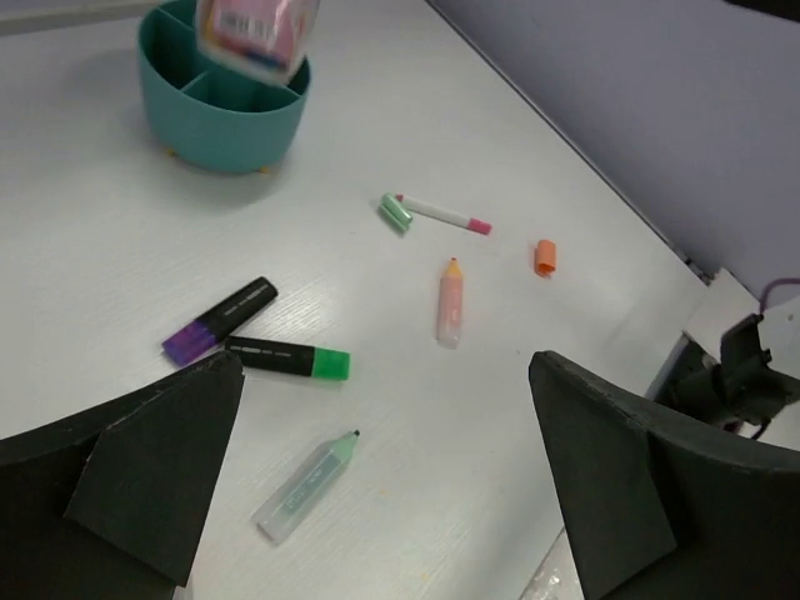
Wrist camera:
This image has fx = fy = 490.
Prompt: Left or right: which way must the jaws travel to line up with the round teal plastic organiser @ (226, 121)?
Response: Left

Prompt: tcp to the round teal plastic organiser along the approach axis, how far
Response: 298 mm

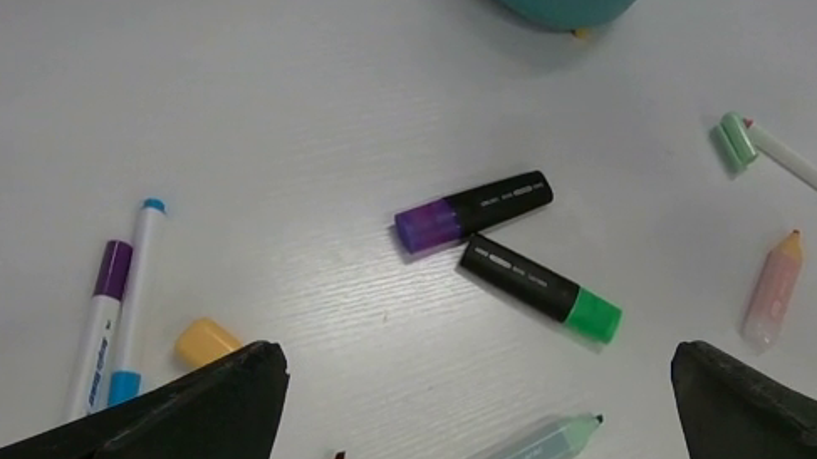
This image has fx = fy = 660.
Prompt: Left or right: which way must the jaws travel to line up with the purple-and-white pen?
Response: Left

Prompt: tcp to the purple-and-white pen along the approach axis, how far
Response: 86 mm

